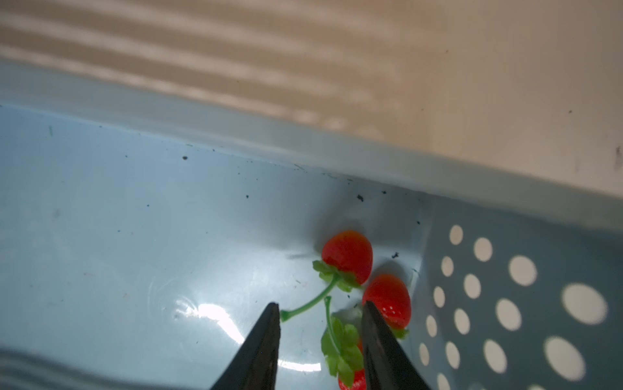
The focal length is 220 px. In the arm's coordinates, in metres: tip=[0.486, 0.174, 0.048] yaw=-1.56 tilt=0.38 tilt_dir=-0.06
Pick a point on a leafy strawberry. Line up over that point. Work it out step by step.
Leafy strawberry: at (386, 291)
Going straight down, the gripper lands at: (312, 283)
Offset right in the picture ≈ 0.039 m
Offset up in the picture ≈ 0.001 m
Picture right, in the arm's axes = (cos(yaw), sin(yaw)) = (cos(-1.56), sin(-1.56)) = (0.011, -1.000)
Picture up, in the arm's axes = (-sin(yaw), cos(yaw)) = (1.000, 0.011)
Move = offset right × picture right + offset up × picture up = 0.039 × (0.011, -1.000) + 0.001 × (1.000, 0.011) = (0.001, -0.039) m
Goal = tip + move = (0.486, 0.174) + (0.001, -0.039) = (0.487, 0.135) m
Distance to move = √(0.001² + (-0.039)²) = 0.039 m
Already lined up (within 0.02 m)? 0.039 ≥ 0.02, so no
